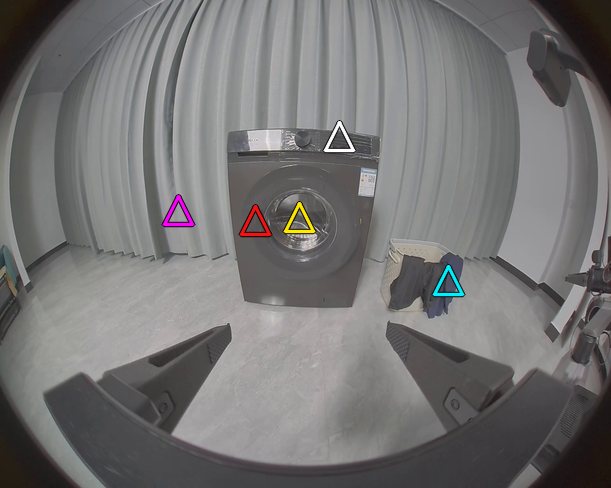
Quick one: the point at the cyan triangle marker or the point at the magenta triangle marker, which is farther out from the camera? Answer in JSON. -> {"answer": "point at the magenta triangle marker"}
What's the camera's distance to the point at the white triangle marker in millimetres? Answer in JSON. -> {"answer_mm": 530}
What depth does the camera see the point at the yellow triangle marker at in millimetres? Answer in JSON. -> {"answer_mm": 658}
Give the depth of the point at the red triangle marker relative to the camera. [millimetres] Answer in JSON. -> {"answer_mm": 638}
